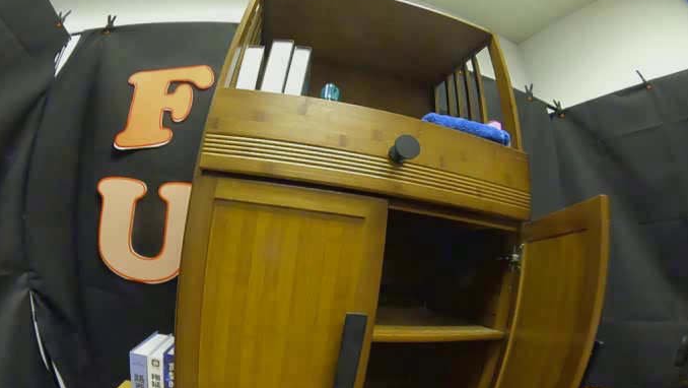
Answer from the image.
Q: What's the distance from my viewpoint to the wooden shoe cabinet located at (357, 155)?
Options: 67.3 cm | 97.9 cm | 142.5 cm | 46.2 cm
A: 46.2 cm
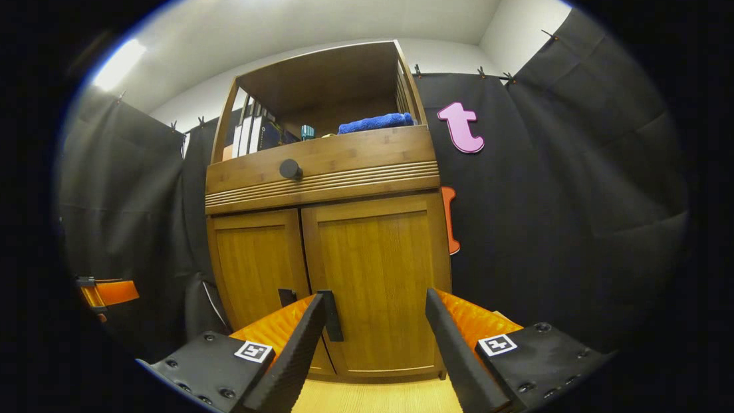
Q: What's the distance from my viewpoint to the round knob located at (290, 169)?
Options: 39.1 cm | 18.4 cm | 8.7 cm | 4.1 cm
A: 39.1 cm
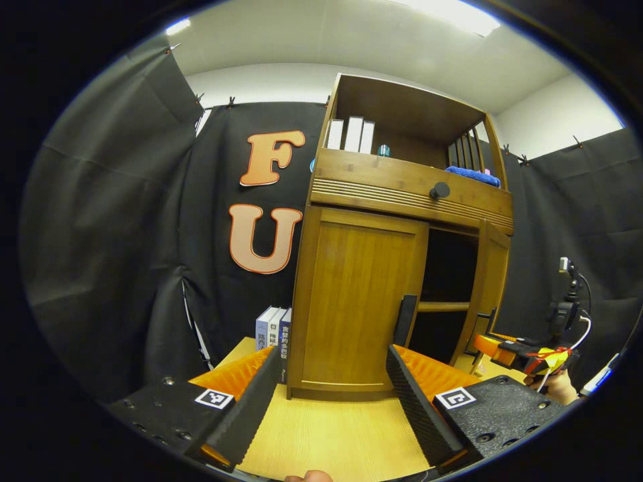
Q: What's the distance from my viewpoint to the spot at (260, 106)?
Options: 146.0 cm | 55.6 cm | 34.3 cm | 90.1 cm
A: 90.1 cm
